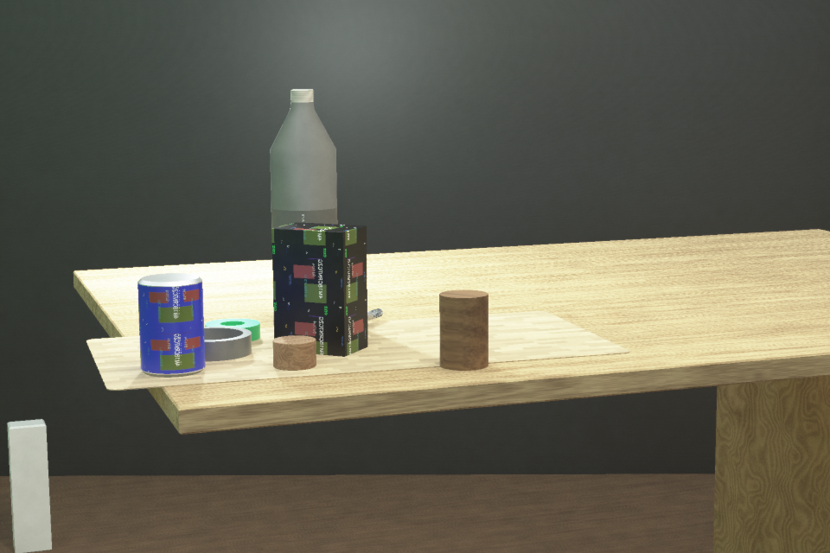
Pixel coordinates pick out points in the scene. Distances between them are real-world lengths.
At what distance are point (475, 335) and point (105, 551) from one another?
217.7 centimetres

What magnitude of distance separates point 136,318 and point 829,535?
4.260 ft

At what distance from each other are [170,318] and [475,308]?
34.6 centimetres

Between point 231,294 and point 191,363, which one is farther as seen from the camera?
point 231,294

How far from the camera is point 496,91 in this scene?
163.31 inches

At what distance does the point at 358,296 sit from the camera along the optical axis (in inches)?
74.05

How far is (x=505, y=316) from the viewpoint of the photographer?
210.8cm

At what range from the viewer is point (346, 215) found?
420.9 centimetres

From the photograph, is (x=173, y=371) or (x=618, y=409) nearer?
(x=173, y=371)

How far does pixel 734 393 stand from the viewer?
296.6 cm

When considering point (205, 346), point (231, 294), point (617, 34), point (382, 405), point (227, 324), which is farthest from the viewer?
point (617, 34)

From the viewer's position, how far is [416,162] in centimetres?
418.2

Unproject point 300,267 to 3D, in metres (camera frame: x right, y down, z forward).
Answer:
(-0.138, -0.011, 1.865)

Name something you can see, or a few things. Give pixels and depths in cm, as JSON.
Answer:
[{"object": "can", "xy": [171, 324], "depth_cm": 174.3}, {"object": "cylinder", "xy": [463, 329], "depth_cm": 177.0}]

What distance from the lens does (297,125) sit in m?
2.024

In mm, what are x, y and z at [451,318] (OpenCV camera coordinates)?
(42, 48, 1772)

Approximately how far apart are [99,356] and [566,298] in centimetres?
71.6

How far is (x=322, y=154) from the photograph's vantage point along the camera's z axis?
2022 millimetres
